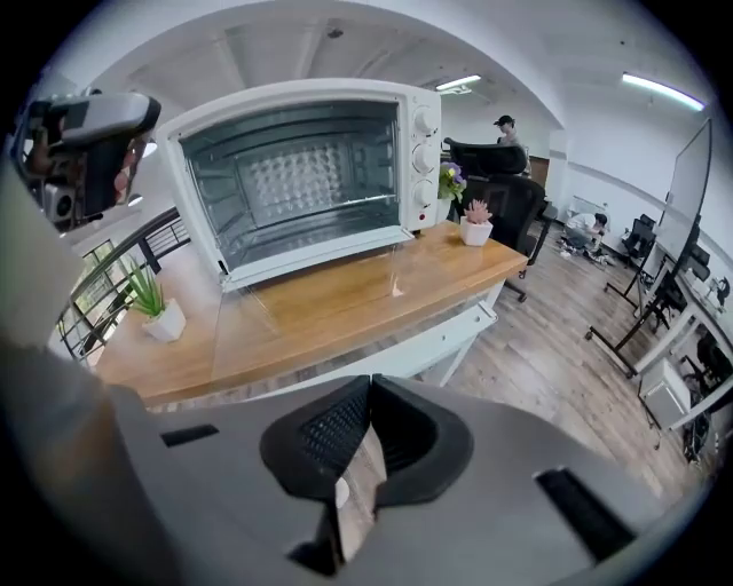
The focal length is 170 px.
Prompt: How far back from the spot at 306,199 is the spot at 511,393 along the optical axis?
Response: 0.283 meters.

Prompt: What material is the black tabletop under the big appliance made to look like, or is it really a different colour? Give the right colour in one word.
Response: Brown

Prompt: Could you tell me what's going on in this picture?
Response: A gripper faces a white countertop appliance on a wooden table with small potted plants, in a bright room where people are working in the background.

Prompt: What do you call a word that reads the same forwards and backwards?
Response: It is called a palindrome.

Prompt: The oven at pixel 304,159 — depth?
Response: 0.364 meters.

Prompt: Which is closer: the spot at 503,185, the spot at 237,362?
Response: The spot at 237,362.

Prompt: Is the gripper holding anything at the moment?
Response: No, nothing

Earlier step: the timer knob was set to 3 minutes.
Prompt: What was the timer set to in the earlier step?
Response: 3 minutes

Prompt: distance the oven at pixel 304,159 and the spot at 503,185
Response: 0.740 meters.

